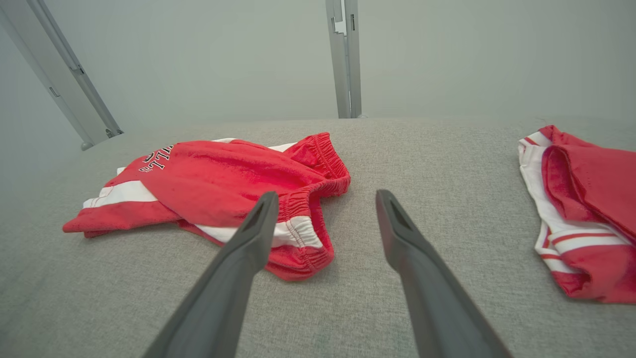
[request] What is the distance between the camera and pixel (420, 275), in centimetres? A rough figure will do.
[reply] 7 centimetres
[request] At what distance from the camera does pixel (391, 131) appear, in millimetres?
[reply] 359 millimetres
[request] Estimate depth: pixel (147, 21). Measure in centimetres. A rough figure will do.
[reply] 70 centimetres
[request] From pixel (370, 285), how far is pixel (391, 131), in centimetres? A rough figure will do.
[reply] 24 centimetres
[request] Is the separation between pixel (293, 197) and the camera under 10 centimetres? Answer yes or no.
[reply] no
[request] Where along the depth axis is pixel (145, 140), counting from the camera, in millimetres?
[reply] 512 millimetres
